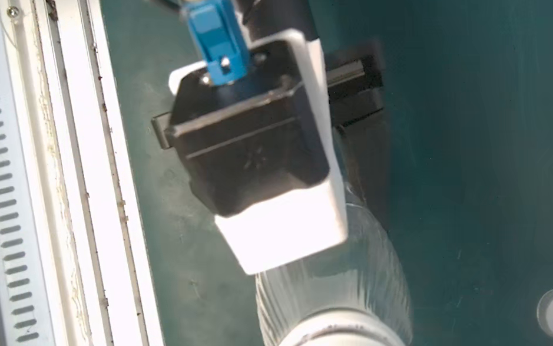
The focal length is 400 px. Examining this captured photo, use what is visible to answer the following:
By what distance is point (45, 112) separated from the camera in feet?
1.29

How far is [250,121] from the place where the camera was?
0.377 ft

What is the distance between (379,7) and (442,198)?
179mm

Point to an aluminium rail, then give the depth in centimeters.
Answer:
(57,189), 38.7 centimeters

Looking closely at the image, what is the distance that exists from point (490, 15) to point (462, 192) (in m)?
0.16

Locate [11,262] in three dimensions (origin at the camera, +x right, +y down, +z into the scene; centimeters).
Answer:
(-23.0, 7.4, 38.6)

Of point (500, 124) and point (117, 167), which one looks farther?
point (117, 167)

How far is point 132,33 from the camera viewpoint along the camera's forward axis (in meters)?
0.39

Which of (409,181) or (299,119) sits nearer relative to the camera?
(299,119)

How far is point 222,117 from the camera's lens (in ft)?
0.38

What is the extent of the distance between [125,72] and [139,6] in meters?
0.06

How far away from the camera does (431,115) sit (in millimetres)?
356

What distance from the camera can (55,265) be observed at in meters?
0.38

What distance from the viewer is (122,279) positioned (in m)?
0.37

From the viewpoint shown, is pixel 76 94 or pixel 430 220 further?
pixel 76 94

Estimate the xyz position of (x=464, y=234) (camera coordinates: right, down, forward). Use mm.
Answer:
(174, 53, 343)

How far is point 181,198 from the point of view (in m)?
0.38

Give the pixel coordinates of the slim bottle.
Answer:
(338, 274)

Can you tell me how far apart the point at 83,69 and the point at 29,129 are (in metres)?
0.07
